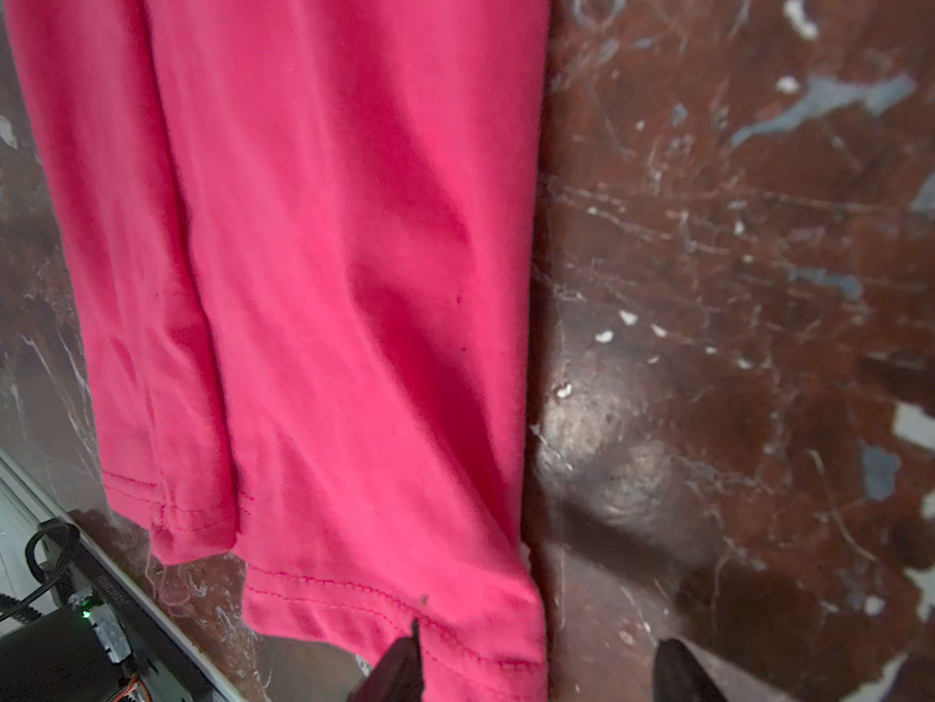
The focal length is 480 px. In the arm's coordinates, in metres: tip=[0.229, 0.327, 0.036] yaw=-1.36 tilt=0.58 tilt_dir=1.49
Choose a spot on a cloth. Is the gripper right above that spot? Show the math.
Cloth: pixel (283, 118)
Going straight down, the gripper lands at: (579, 585)
Error right in the image ≈ -0.070 m
Error up in the image ≈ 0.098 m
Image right, in the arm's axes = (cos(yaw), sin(yaw)) = (cos(-1.36), sin(-1.36)) = (0.209, -0.978)
Image up, in the arm's axes = (-sin(yaw), cos(yaw)) = (0.978, 0.209)
Move = error right * image right + error up * image up = -0.070 * (0.209, -0.978) + 0.098 * (0.978, 0.209) = (0.081, 0.089) m
Goal = tip + move = (0.229, 0.327) + (0.081, 0.089) = (0.310, 0.416) m
Distance to move = sqrt(0.081^2 + 0.089^2) = 0.120 m
Lined up (within 0.02 m)? 0.120 >= 0.02, so no
